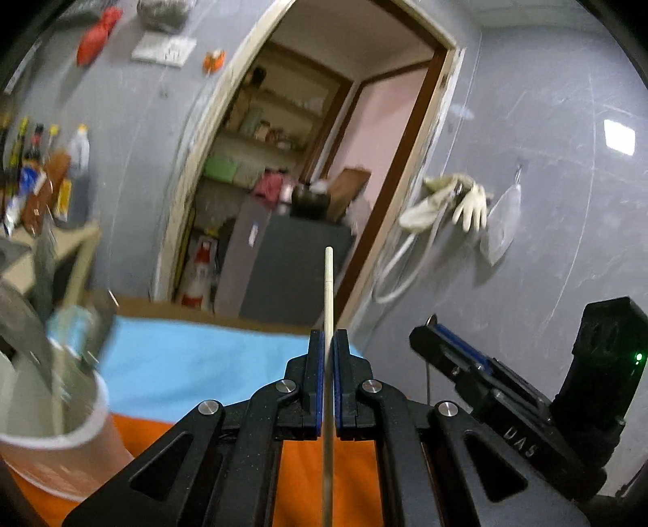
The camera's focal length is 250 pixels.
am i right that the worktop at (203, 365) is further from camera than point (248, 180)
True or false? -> false
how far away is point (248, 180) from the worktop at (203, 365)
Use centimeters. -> 178.0
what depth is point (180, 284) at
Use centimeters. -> 155.3
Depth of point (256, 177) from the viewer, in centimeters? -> 180.9
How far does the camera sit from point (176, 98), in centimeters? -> 42.7
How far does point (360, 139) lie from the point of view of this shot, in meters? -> 1.503
